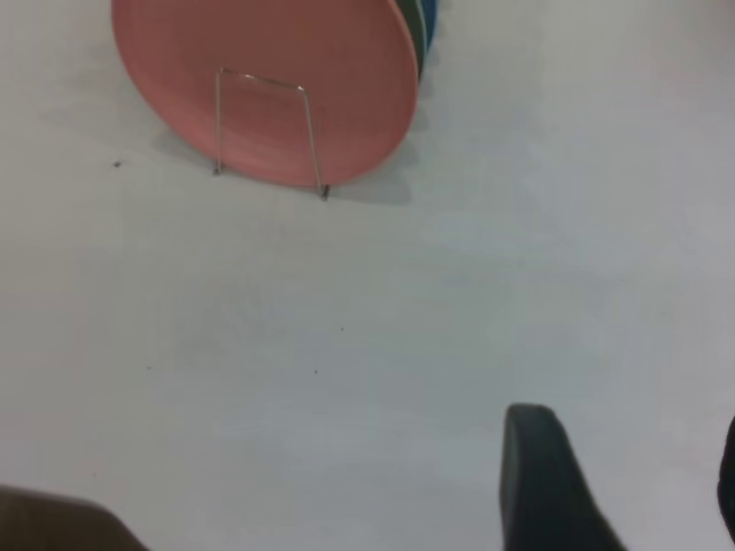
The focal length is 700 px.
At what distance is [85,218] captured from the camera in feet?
1.663

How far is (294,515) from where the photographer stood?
1.327ft

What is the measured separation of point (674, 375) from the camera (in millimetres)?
465

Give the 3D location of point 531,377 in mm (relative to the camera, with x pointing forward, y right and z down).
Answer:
(459, 111, 63)

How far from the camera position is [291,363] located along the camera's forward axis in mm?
455

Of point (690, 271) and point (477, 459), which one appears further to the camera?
point (690, 271)

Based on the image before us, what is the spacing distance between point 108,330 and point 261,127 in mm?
179

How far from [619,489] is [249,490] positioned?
0.723 feet

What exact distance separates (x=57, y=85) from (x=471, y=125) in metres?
0.338

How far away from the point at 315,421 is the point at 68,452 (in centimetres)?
14.6

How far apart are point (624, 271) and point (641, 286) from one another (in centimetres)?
1.6

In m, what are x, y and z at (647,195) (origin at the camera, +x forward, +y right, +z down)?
(0.545, 0.221, -0.066)

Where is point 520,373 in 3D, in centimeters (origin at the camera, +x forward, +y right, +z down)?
(45.9, 10.4, 6.1)

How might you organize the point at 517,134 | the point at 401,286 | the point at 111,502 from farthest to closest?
the point at 517,134 > the point at 401,286 > the point at 111,502

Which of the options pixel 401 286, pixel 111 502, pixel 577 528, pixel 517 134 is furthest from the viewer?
pixel 517 134

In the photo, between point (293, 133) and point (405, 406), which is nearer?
point (405, 406)

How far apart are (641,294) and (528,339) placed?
93 millimetres

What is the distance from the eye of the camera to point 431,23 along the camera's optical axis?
1.638ft

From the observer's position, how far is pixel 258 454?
423 mm

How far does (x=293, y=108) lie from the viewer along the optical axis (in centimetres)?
48.8

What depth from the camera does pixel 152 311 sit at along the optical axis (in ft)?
1.540

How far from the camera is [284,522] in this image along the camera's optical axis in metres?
0.402

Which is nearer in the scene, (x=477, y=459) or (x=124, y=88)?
(x=477, y=459)
